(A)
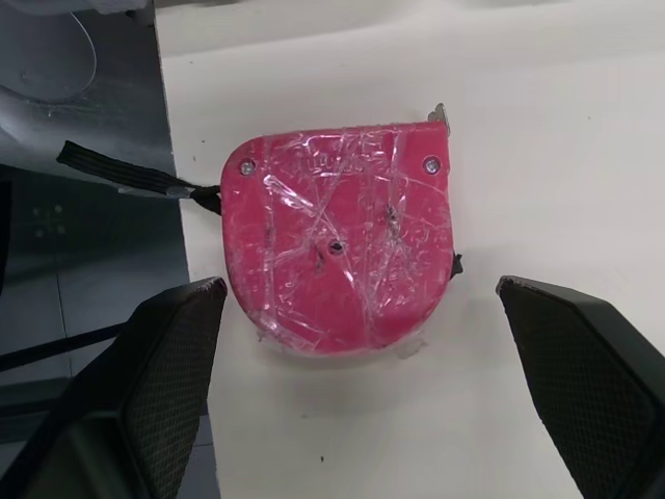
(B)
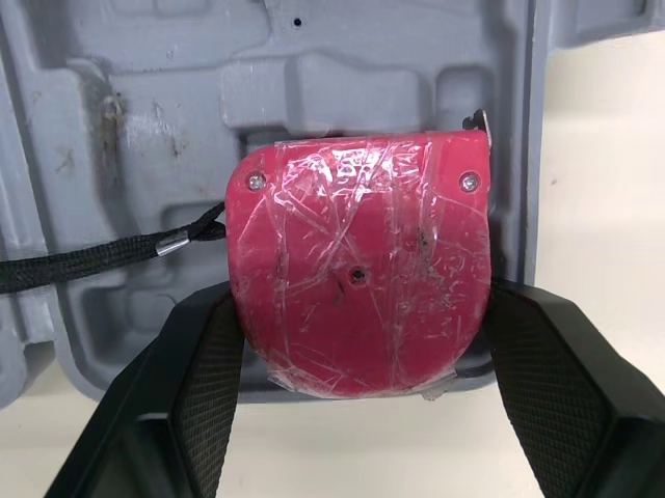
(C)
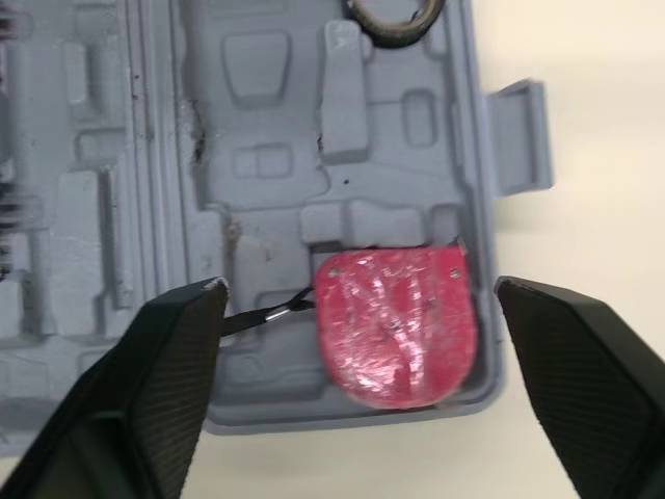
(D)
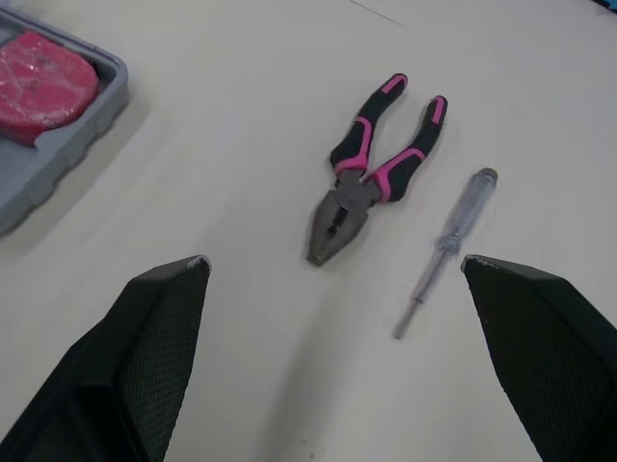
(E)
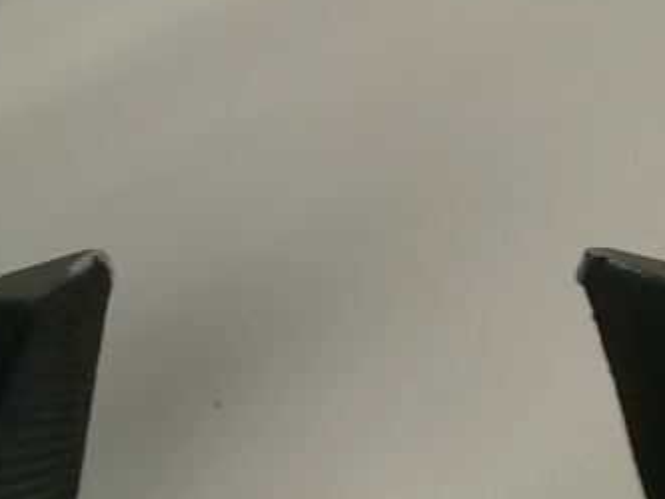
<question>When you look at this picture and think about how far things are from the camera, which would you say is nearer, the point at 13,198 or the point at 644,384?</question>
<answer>Closer: the point at 644,384</answer>
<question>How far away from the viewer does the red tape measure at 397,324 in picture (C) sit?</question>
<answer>0.142 m.</answer>
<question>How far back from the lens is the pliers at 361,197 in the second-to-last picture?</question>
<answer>It's about 0.209 m away.</answer>
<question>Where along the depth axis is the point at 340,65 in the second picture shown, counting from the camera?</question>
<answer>Approximately 0.087 m.</answer>
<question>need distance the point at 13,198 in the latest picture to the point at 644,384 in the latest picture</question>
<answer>Around 0.175 m.</answer>
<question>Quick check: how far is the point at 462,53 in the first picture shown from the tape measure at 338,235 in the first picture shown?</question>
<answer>They're about 0.072 m apart.</answer>
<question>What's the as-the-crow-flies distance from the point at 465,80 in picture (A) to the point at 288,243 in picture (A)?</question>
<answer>Close to 0.074 m.</answer>
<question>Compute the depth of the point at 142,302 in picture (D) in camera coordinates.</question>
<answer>0.068 m or so.</answer>
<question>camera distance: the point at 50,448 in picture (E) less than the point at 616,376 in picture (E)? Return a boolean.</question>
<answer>True</answer>
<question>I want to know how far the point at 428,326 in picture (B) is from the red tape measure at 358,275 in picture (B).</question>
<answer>I get 0.019 m.</answer>
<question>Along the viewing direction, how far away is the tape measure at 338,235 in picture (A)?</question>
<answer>Roughly 0.091 m from the viewpoint.</answer>
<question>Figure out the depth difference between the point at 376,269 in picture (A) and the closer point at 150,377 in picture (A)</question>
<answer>By about 0.029 m.</answer>
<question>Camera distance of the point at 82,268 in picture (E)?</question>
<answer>The camera is 0.092 m from the point at 82,268 in picture (E).</answer>
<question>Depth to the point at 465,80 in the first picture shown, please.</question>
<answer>Its depth is about 0.118 m.</answer>
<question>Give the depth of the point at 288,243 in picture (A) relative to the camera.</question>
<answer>Maybe 0.090 m.</answer>
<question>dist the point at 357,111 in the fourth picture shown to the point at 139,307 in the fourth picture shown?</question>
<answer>They're about 0.221 m apart.</answer>
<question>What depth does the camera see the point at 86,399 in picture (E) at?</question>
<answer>0.092 m or so.</answer>
